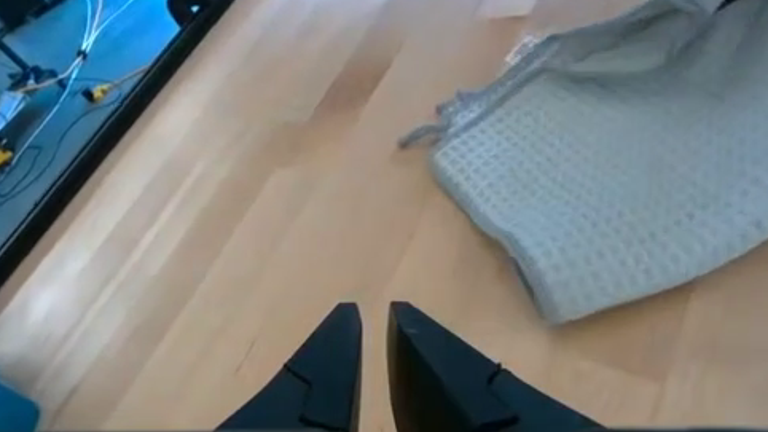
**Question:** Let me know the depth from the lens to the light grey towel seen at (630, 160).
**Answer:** 27.7 centimeters

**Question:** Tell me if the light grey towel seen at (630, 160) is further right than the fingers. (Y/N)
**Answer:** Y

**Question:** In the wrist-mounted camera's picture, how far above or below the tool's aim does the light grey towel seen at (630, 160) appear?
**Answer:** 0.3 centimeters up

